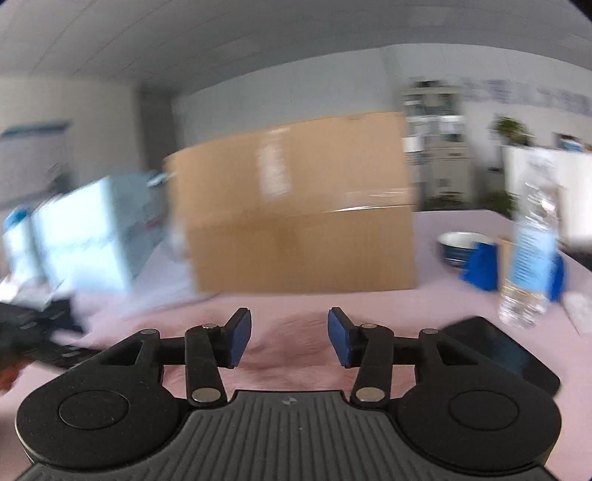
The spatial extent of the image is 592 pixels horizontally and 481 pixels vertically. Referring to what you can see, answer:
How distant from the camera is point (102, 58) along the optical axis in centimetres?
211.5

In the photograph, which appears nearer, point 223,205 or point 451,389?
point 451,389

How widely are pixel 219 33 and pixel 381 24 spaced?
1888mm

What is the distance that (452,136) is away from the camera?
9.619 feet

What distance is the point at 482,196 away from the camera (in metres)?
2.997

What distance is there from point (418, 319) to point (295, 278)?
226mm

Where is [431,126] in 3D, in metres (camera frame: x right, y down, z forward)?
(1.692, -1.431, 2.993)

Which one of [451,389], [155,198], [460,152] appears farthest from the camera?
[460,152]

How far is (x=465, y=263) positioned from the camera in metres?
0.416

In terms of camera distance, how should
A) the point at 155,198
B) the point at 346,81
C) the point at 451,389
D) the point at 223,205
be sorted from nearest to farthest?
the point at 451,389 → the point at 223,205 → the point at 155,198 → the point at 346,81

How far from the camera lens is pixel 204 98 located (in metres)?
4.006

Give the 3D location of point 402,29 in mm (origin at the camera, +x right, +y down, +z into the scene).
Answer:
(1348, -2623, 2555)

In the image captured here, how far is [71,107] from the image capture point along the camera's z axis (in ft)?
6.918

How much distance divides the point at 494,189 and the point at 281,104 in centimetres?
311.1

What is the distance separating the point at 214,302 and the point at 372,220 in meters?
0.289

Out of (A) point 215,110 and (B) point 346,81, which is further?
(A) point 215,110

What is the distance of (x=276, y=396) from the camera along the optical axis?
5.6cm

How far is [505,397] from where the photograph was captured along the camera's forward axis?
45 mm

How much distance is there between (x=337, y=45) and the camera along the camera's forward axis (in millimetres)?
3097

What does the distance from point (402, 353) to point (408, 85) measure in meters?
3.945

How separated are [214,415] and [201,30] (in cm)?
340.1

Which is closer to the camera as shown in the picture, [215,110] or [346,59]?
[346,59]

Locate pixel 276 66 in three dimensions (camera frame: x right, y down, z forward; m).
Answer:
(-0.279, -2.604, 3.606)
